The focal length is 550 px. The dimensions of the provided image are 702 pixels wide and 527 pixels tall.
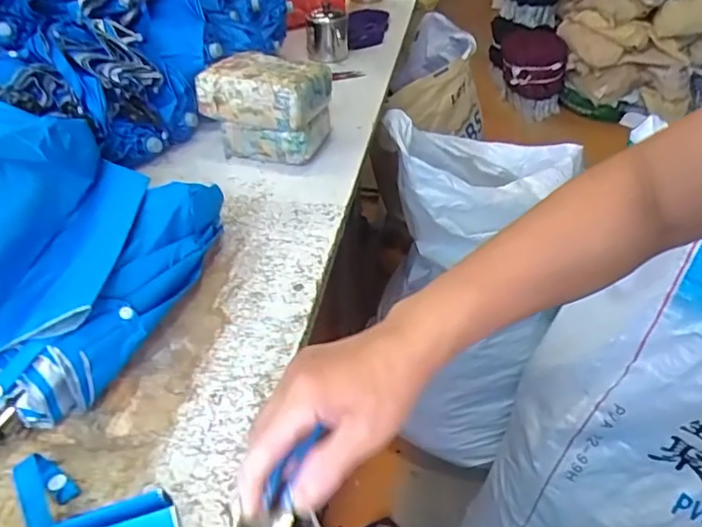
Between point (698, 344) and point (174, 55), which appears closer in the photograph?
point (698, 344)

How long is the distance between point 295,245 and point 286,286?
6.7cm

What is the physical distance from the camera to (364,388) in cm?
30.7

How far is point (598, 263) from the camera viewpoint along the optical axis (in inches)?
14.12

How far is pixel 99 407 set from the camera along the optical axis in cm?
45.6

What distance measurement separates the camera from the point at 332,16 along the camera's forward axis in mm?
1006

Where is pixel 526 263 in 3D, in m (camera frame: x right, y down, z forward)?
(0.111, 0.000, 0.350)

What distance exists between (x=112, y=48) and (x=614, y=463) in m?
0.920

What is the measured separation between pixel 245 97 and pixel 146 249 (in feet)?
0.900

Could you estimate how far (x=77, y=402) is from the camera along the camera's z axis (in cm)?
44.8

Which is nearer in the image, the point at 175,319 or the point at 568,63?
the point at 175,319

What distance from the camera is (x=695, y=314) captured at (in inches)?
24.99

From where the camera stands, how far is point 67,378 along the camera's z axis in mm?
439

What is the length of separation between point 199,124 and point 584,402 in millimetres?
695

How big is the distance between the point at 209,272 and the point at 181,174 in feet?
0.772

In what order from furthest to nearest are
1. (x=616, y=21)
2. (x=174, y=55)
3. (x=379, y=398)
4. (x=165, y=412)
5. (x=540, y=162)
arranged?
(x=616, y=21) > (x=540, y=162) > (x=174, y=55) > (x=165, y=412) > (x=379, y=398)

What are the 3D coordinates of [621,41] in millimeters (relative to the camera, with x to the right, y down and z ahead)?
(1079, -884, 2196)

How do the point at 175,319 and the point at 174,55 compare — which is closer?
the point at 175,319

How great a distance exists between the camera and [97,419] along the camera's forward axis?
0.449m

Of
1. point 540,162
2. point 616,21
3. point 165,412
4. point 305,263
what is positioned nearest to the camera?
point 165,412

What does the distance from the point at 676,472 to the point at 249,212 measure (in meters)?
0.670

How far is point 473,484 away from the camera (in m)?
1.178

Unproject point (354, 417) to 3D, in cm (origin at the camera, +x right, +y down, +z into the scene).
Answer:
(0.2, 8.5, 30.2)
